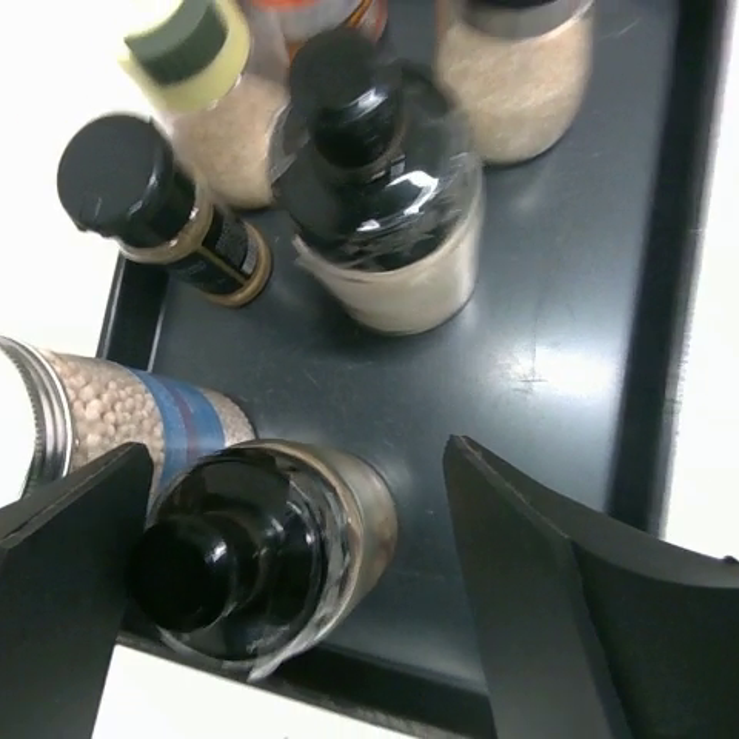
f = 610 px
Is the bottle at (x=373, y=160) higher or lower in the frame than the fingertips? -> higher
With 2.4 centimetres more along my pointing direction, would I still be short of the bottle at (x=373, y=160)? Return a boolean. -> true
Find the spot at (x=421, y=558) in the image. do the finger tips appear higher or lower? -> higher
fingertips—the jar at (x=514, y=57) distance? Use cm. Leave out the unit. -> 15.3
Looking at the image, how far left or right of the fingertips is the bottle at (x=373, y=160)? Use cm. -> 2.0 right
